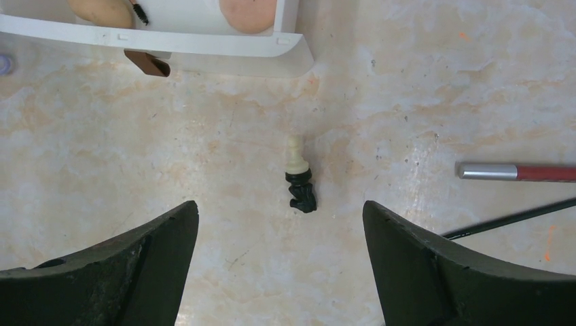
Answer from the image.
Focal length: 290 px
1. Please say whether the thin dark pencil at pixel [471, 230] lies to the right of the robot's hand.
yes
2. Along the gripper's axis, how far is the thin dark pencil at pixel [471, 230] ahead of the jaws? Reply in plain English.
Approx. 0.039 m.
